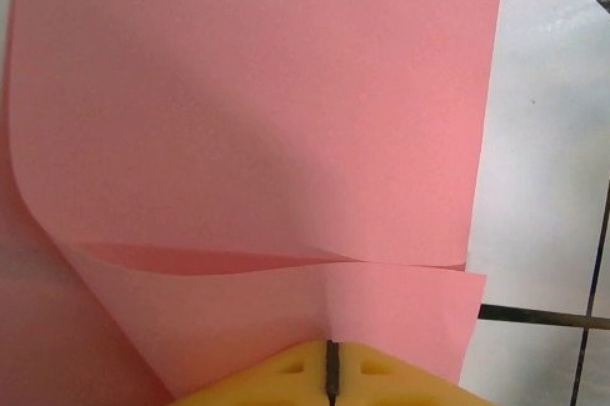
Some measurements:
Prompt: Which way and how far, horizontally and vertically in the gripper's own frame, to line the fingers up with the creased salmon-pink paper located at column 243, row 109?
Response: left by 1.5 cm, then up by 4.7 cm

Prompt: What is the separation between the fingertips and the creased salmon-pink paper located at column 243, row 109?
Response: ~5.1 cm

